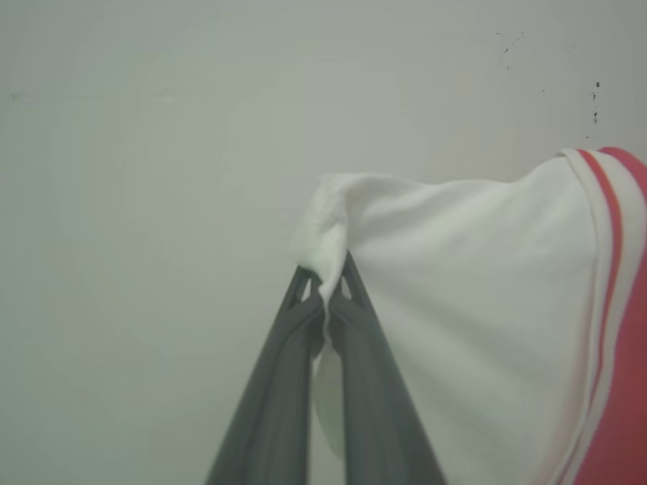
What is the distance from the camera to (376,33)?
28.2 cm

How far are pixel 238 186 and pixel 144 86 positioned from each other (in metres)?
0.122

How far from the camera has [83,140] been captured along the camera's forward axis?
0.317m

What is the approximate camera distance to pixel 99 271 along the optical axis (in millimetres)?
342

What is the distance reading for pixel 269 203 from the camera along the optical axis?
1.051 ft

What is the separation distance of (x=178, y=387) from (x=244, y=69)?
12.70 inches

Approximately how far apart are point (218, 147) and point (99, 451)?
14.12 inches

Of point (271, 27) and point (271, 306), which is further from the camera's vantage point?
point (271, 306)

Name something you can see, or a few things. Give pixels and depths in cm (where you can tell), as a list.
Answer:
- pale wall (115, 169): 32.2 cm
- garment (494, 316)

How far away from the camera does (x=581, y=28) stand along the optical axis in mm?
277

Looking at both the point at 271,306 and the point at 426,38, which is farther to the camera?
the point at 271,306

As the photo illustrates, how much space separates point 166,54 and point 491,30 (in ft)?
0.956

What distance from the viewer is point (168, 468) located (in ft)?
1.238

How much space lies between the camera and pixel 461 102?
0.289m

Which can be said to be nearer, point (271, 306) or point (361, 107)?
point (361, 107)

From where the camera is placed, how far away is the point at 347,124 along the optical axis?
0.982 ft

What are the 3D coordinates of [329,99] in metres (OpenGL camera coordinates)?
(0.006, 0.129, -0.296)

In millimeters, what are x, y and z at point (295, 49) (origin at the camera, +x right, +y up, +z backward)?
(-25, 171, -289)
